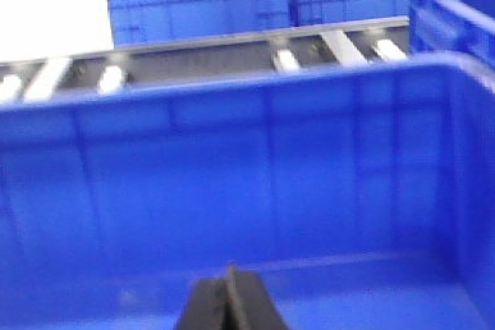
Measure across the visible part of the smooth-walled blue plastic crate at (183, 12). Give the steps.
Real span ≈ 39.5 cm
Edge pixels: (110, 20), (288, 1)
Span in the image = √((288 - 110)² + (20 - 1)²) = 179 px
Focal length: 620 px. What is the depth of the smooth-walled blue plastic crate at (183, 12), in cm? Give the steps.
Depth = focal length · real span / span in the image = 620 · 39.5 / 179 = 136.8 cm
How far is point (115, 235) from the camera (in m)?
0.485
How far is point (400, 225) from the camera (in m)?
0.488
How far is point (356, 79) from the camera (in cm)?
44.0
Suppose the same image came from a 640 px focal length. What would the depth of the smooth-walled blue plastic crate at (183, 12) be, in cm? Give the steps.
Depth = focal length · real span / span in the image = 640 · 39.5 / 179 = 141.2 cm
